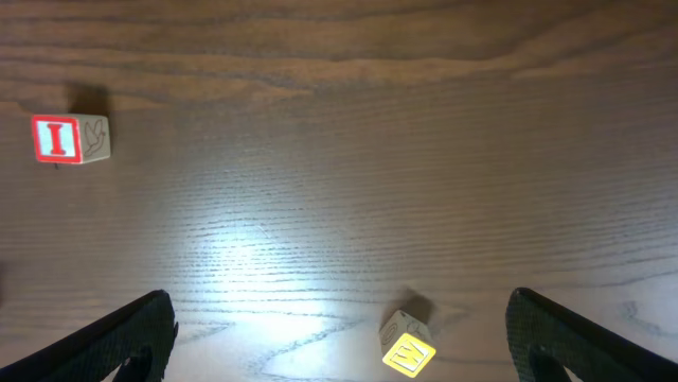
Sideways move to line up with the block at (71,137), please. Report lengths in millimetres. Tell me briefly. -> Laterally, the block at (71,137) lies away from the gripper tips by 169mm left.
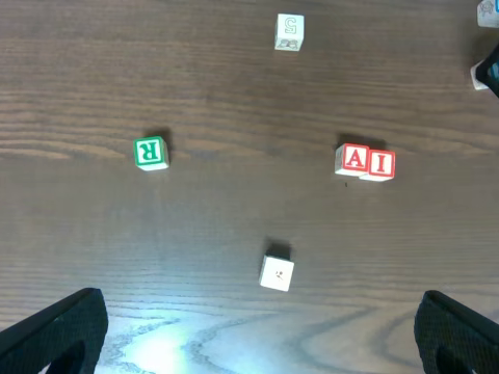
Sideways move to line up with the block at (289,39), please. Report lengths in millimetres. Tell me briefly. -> Laterally, the block at (289,39) lies away from the gripper tips by 36mm right.
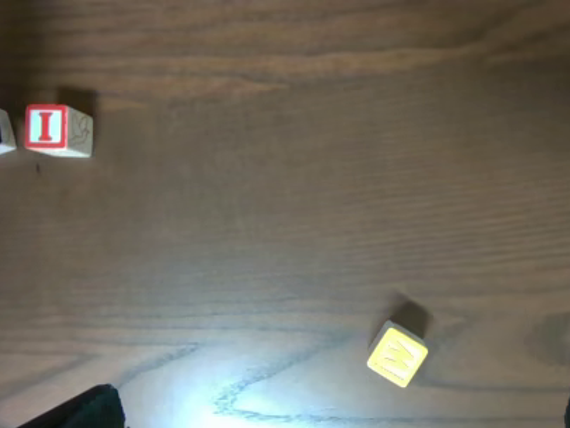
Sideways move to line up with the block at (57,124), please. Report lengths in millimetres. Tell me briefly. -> Laterally, the block at (57,124) lies away from the gripper tips by 193mm left.
